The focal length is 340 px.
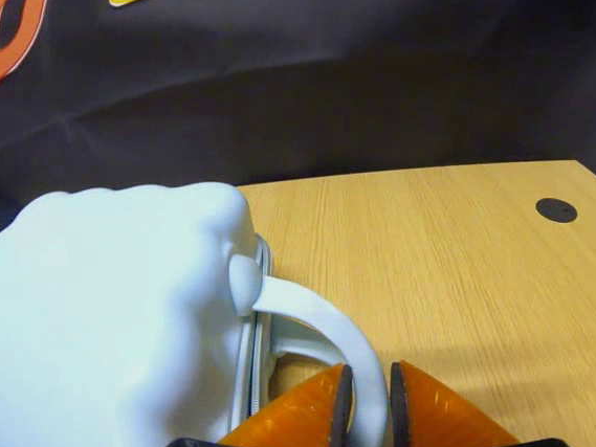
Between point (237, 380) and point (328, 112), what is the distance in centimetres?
35.4

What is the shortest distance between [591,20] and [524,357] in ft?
1.585

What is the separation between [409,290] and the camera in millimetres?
256

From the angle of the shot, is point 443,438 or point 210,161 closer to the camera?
point 443,438

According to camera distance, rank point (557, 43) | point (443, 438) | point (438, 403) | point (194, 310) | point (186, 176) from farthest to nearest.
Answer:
point (186, 176) > point (557, 43) > point (194, 310) > point (438, 403) > point (443, 438)

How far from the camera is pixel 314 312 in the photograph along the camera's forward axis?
0.143 meters

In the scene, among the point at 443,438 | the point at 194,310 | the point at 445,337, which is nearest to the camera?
the point at 443,438

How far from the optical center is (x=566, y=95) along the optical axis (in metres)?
0.316

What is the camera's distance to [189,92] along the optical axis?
1.261 ft

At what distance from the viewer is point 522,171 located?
1.213ft

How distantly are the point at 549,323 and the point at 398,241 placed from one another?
16.6cm

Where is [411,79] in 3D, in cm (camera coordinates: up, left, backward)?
(20.0, -12.6, -34.8)

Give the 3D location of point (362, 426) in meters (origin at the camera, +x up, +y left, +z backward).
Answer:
(-0.090, -0.020, -0.105)

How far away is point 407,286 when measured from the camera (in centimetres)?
26.0

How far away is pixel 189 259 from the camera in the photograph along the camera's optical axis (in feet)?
0.471

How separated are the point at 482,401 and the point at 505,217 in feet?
0.747

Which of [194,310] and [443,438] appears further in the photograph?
[194,310]

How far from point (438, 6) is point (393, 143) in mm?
214

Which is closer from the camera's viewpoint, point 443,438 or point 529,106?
point 443,438

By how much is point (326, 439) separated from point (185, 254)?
103 mm

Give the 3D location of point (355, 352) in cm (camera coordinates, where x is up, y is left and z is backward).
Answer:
(-6.2, -2.2, -12.9)

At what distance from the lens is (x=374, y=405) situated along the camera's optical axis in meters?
0.110

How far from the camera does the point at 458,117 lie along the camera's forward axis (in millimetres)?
373
